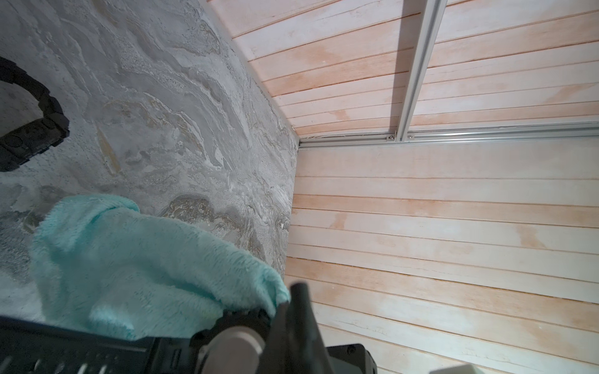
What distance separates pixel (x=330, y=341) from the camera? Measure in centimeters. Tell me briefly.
The z-distance from the camera to pixel (x=330, y=341) is 71.2 centimeters.
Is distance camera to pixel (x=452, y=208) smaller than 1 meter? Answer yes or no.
yes
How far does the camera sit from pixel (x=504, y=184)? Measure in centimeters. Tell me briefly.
The depth of pixel (x=504, y=184) is 63.4 centimeters.
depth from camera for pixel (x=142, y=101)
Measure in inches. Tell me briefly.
Pixel (x=142, y=101) sits 10.6 inches from the camera.
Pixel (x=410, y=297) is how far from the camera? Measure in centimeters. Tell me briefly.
The camera sees pixel (x=410, y=297) at a depth of 66.2 centimeters.
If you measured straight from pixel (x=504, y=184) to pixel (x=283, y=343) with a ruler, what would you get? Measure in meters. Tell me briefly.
A string stretched from pixel (x=504, y=184) to pixel (x=283, y=343) would measure 0.857 meters.
